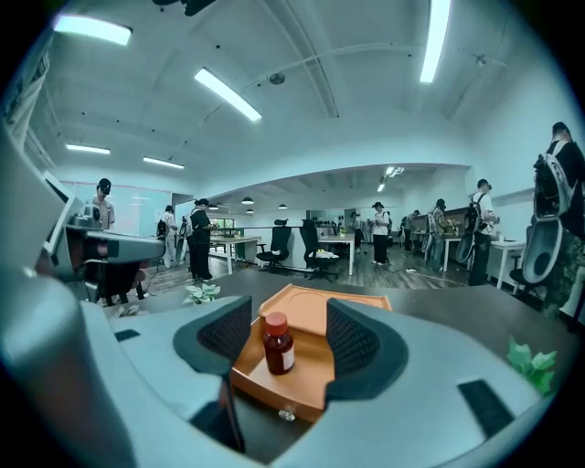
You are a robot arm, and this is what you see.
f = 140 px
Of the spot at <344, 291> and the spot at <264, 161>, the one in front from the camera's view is the spot at <344, 291>.
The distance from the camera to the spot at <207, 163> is 4.4 m.
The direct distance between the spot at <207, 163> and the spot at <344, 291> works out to 5.9 m.
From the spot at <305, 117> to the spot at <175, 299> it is 3.7 m.
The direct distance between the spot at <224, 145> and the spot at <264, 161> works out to 1.7 m.
